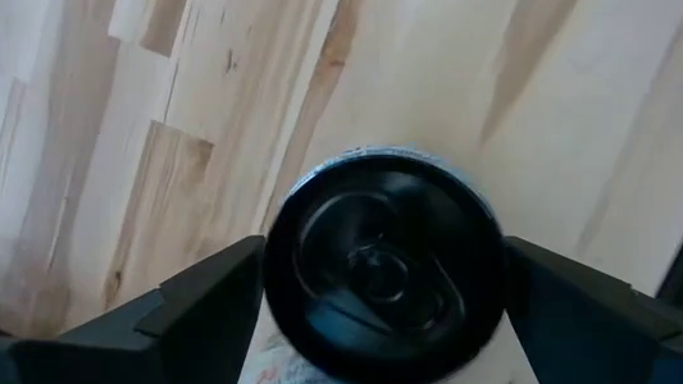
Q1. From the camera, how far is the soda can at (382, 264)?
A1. 10.2 centimeters

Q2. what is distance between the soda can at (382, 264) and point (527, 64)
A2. 17.6 centimeters

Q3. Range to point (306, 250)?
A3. 10.5 centimeters

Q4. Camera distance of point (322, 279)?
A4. 10.5 centimeters

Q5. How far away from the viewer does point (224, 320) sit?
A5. 8.0 centimeters

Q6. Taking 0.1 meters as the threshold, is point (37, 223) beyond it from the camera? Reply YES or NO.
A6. YES

